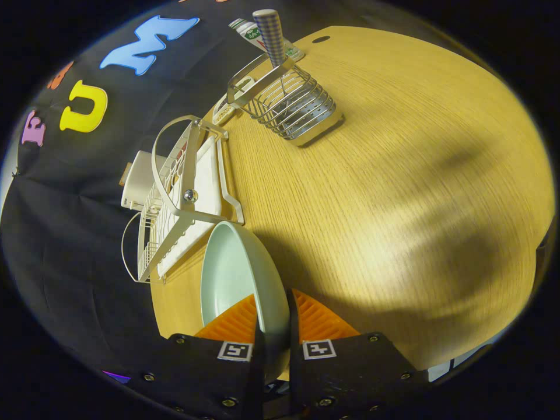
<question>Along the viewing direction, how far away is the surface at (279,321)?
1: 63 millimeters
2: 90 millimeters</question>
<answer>2</answer>
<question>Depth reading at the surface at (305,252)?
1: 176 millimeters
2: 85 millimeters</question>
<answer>1</answer>
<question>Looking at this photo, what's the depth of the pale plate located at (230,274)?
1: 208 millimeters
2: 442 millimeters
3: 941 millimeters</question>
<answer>1</answer>
